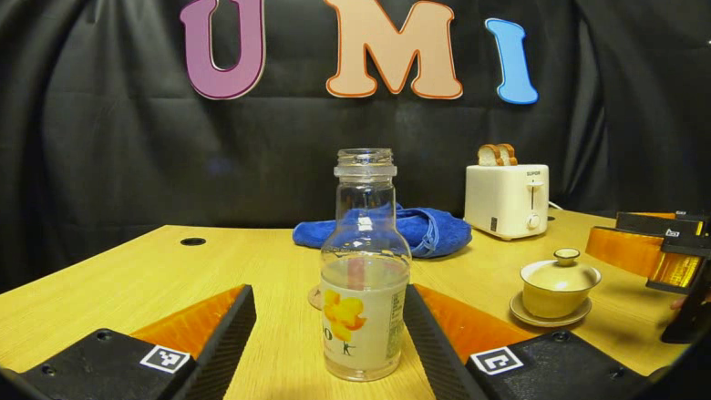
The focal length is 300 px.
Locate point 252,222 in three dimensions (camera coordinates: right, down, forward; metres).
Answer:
(-0.242, 0.066, 0.664)

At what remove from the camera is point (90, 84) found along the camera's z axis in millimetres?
471

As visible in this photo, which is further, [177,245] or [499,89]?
[499,89]

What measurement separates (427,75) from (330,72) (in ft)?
0.777

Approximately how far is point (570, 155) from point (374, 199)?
858 mm

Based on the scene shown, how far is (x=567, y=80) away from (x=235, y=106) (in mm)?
983

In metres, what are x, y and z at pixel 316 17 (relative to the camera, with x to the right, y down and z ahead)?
(-0.085, -0.486, 0.559)

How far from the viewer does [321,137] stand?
63.7cm

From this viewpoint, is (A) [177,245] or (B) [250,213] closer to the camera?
(A) [177,245]

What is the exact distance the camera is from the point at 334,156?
2.135 ft

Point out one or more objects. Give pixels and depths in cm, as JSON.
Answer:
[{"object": "bottle", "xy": [365, 277], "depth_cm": 16.5}]

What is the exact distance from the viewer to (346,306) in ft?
0.554

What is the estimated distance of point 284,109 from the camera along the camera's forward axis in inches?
24.08

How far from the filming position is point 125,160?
560 mm

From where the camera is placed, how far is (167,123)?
56.9 centimetres

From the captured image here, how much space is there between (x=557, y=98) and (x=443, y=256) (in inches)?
26.63

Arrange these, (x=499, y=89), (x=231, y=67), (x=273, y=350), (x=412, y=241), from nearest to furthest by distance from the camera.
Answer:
1. (x=273, y=350)
2. (x=412, y=241)
3. (x=231, y=67)
4. (x=499, y=89)

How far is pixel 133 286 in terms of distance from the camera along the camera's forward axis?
300mm
